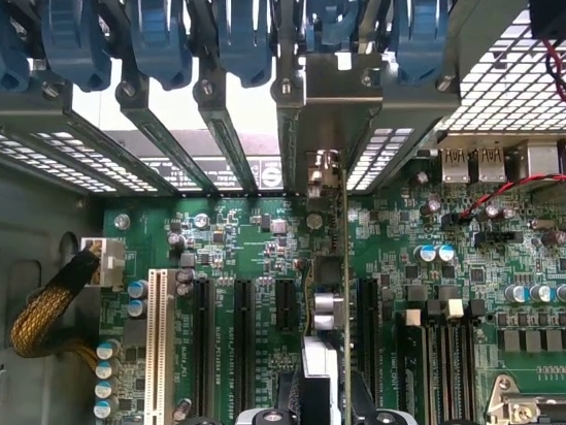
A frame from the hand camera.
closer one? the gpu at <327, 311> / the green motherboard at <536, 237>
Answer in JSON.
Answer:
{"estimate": "gpu"}
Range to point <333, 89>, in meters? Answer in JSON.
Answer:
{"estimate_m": 0.104}
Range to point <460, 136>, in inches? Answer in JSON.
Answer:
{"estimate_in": 7.2}
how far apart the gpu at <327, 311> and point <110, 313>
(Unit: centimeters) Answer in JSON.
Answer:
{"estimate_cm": 12.3}
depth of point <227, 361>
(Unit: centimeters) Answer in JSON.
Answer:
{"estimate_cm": 20.0}
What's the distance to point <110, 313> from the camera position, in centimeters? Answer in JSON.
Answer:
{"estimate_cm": 20.5}
